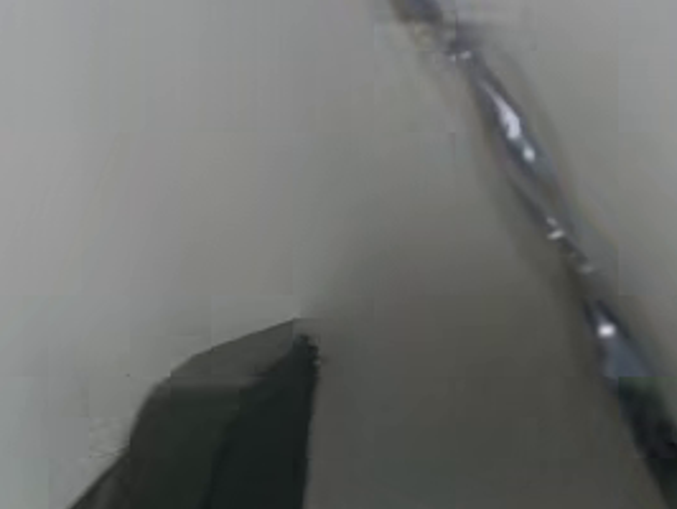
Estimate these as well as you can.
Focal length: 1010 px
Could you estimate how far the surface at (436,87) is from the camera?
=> Close to 10.4 cm.
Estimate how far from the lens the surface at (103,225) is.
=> The surface at (103,225) sits about 10.9 cm away.
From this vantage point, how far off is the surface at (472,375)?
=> I'd estimate 10.0 cm.
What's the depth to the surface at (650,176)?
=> 9.8 cm, roughly.
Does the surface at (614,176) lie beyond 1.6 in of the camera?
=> Yes
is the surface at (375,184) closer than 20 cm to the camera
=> Yes
